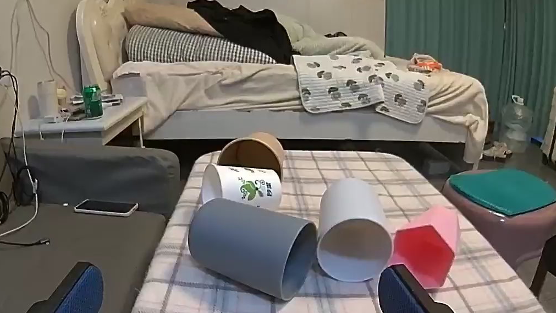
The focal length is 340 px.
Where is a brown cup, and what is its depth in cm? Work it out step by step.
Location: (252, 149)
Edges: (225, 145), (283, 158)
Apparent size = √((283 − 225)² + (158 − 145)²) = 59 px
Real size ≈ 7.8 cm
Distance from the camera = focal length × real size / apparent size = 340 × 7.8 / 59 = 44.9 cm
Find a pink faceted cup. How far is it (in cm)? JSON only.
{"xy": [425, 248], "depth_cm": 26.3}
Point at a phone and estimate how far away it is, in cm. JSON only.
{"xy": [107, 206], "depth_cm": 83.7}
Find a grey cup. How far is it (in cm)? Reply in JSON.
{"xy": [247, 248], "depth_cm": 26.9}
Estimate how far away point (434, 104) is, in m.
1.468
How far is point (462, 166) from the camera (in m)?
1.676
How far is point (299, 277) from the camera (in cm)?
30.2
